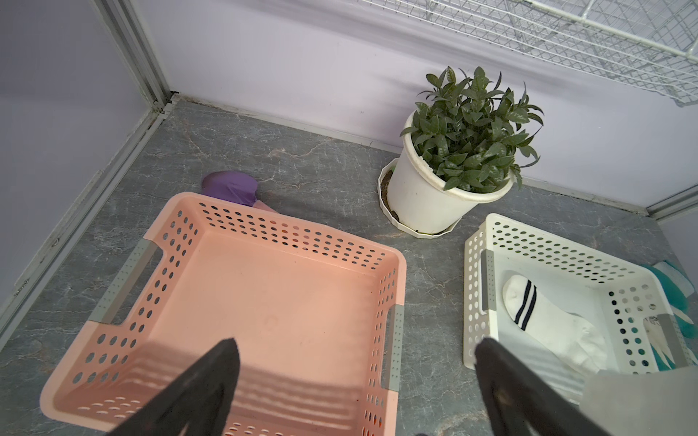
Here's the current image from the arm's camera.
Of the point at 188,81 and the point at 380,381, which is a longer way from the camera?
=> point at 188,81
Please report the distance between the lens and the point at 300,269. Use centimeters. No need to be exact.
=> 36
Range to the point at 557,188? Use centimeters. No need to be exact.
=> 58
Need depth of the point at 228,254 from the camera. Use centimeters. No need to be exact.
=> 35
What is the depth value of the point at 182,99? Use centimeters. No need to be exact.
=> 49
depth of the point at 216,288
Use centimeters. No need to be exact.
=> 33
